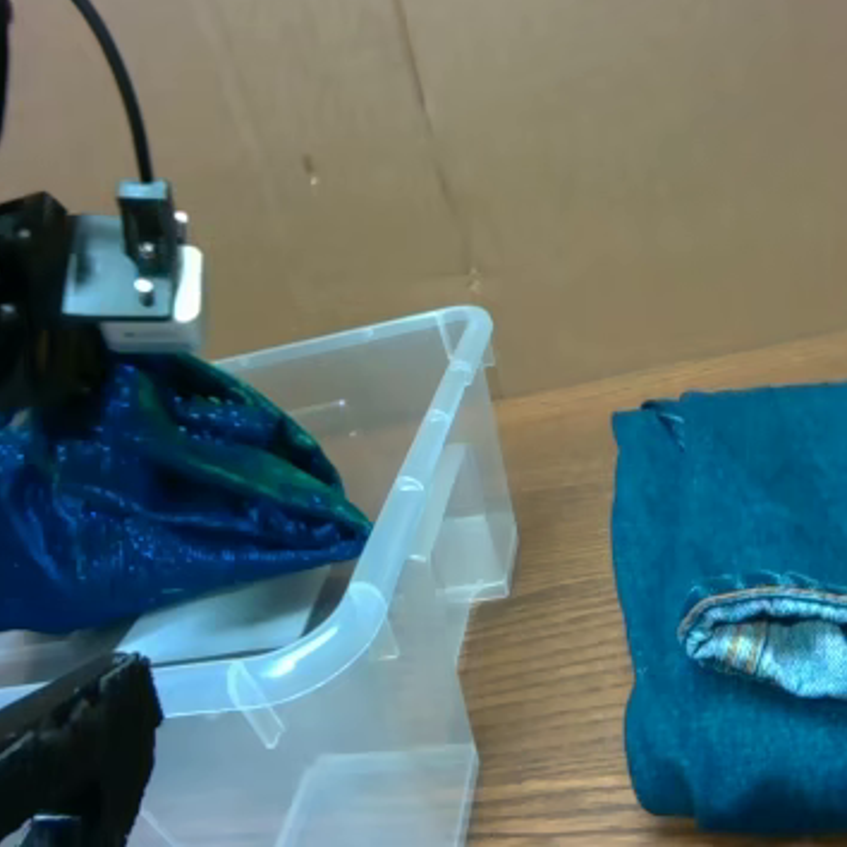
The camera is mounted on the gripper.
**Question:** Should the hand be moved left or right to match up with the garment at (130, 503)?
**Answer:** Left.

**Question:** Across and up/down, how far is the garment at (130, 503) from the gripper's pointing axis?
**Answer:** 17.6 cm left and 11.2 cm down.

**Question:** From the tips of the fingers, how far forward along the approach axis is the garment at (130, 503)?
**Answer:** 22.9 cm.

